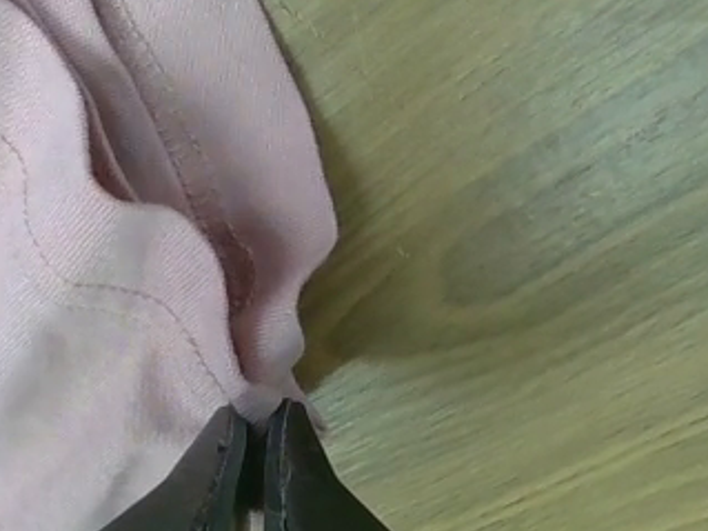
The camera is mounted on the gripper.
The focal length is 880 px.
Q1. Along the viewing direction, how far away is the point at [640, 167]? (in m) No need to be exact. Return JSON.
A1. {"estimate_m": 0.15}

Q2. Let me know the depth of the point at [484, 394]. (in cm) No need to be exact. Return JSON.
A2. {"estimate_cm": 16}

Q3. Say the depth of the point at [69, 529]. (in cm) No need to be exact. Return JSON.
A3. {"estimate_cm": 18}

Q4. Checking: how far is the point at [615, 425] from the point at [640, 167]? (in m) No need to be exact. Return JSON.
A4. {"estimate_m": 0.05}

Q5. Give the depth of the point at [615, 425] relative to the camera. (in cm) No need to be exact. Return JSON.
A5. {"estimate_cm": 16}

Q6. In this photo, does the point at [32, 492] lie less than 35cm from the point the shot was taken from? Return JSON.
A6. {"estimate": true}

